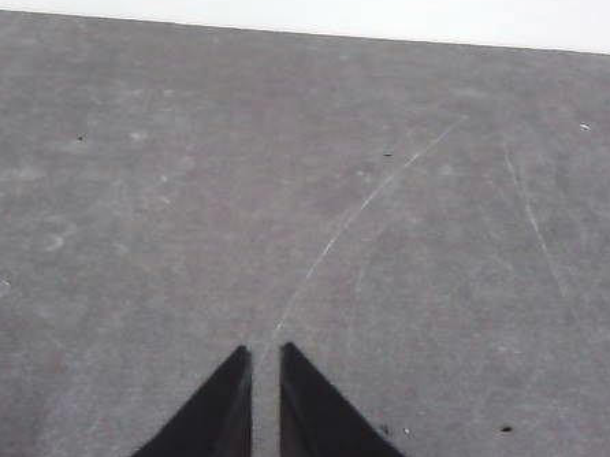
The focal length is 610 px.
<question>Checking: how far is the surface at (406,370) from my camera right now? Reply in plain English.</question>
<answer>Approximately 293 mm.</answer>
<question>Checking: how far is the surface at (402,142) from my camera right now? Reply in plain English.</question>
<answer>Approximately 498 mm.</answer>
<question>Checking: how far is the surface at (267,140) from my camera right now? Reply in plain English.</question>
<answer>Approximately 473 mm.</answer>
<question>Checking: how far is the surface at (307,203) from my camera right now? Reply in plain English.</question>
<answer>Approximately 404 mm.</answer>
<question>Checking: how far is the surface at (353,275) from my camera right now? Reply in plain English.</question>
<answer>Approximately 346 mm.</answer>
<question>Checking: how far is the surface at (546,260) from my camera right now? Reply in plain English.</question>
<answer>Approximately 385 mm.</answer>
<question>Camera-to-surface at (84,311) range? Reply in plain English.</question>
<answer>It's 294 mm away.</answer>
